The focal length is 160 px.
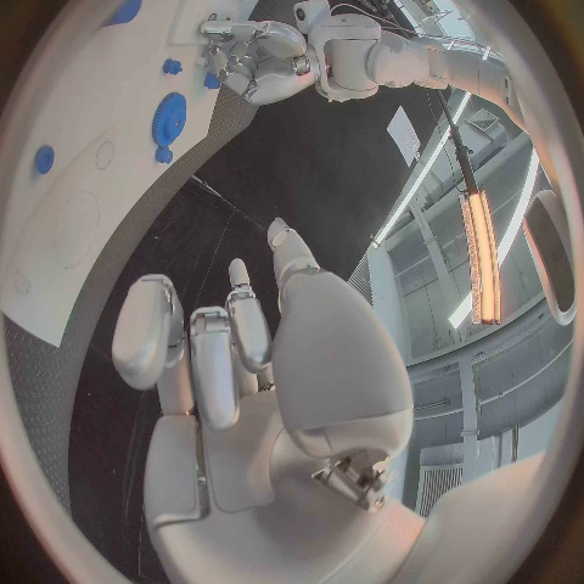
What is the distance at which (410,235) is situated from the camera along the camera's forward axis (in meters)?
2.47

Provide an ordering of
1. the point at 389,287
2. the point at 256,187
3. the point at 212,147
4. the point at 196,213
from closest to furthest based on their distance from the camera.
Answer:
the point at 212,147
the point at 196,213
the point at 256,187
the point at 389,287

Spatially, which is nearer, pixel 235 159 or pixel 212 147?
pixel 212 147

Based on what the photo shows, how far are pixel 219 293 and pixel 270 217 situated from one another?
470 mm

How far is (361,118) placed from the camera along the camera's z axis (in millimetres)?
725

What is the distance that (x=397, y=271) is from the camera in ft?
8.60

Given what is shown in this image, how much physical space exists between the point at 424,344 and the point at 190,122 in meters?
3.12

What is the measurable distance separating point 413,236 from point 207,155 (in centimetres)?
332.6

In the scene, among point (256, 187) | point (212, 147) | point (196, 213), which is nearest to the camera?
point (212, 147)

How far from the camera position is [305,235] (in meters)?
1.05

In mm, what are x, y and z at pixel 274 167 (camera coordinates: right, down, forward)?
(-70, -561, 827)

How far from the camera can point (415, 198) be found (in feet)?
7.37

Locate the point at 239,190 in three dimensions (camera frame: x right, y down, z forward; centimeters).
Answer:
(-27.3, -46.5, 85.4)

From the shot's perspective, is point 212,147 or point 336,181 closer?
point 212,147

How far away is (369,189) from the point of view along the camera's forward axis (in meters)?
0.95

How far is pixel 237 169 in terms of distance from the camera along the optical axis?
797 millimetres

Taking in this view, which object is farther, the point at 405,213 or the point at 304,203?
the point at 405,213

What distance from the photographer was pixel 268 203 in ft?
3.04

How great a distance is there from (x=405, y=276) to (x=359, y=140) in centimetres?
251.0

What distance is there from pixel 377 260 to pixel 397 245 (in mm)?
799

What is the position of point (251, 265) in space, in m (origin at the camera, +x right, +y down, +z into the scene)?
(-0.195, -0.112, 0.887)

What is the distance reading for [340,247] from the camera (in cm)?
114.9

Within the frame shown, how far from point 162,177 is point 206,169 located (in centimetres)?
71.3
